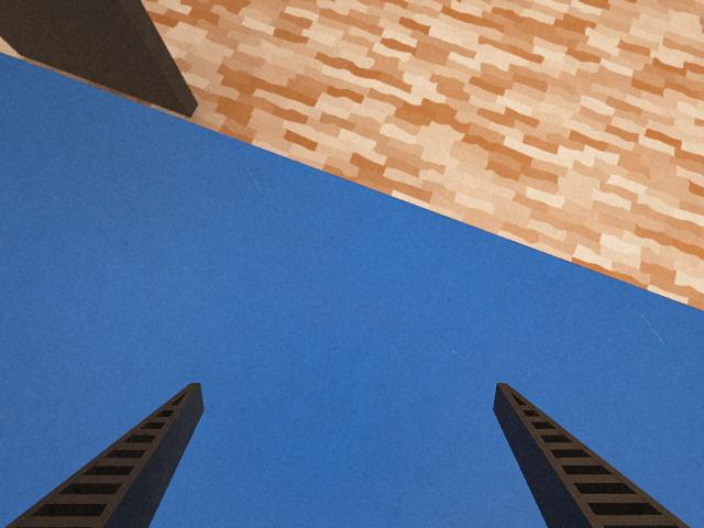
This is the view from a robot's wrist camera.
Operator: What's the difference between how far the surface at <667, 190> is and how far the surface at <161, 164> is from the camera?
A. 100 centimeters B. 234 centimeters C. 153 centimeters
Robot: A
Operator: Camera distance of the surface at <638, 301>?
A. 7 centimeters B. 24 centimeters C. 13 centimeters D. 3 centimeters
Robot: B
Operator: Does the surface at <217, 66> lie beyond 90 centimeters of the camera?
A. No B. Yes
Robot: B
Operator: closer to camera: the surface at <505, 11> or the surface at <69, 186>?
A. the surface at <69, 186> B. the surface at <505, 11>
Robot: A
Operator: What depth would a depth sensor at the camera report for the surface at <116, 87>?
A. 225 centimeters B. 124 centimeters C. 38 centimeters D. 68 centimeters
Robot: B
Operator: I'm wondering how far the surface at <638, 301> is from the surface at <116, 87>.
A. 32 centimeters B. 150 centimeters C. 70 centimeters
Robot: B
